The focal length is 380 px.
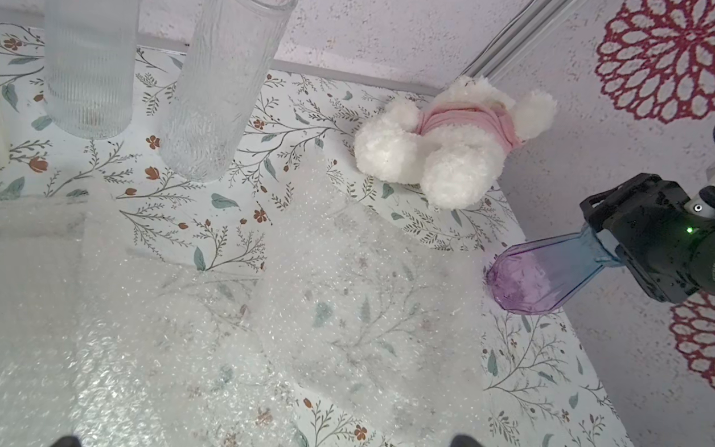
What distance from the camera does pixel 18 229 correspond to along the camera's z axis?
0.267 m

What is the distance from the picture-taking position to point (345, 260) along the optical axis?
462 millimetres

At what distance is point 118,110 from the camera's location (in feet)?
1.111

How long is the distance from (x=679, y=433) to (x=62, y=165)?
2.839ft

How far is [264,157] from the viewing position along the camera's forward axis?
46.2 cm

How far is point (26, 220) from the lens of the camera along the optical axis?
27.4cm

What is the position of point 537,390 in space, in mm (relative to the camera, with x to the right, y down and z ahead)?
(223, 204, 553)

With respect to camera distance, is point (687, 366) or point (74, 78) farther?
point (687, 366)

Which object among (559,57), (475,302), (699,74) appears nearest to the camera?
(475,302)

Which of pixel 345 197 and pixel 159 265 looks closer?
pixel 159 265

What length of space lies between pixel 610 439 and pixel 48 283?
27.81 inches

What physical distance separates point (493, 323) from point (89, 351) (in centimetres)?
49.0

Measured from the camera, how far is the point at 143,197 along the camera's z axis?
34.7 cm

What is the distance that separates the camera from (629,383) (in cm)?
69.1

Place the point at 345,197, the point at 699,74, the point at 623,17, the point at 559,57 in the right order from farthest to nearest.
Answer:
the point at 559,57
the point at 623,17
the point at 699,74
the point at 345,197

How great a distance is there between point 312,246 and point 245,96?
181mm

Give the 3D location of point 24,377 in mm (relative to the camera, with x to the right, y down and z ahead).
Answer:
(-244, 107, 231)

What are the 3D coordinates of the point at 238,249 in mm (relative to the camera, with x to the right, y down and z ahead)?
(-127, 25, 385)

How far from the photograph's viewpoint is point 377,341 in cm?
43.6

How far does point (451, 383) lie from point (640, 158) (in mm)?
457

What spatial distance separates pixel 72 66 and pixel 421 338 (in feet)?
1.462

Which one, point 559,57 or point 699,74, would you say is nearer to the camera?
point 699,74

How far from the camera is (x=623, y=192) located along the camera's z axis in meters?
0.468
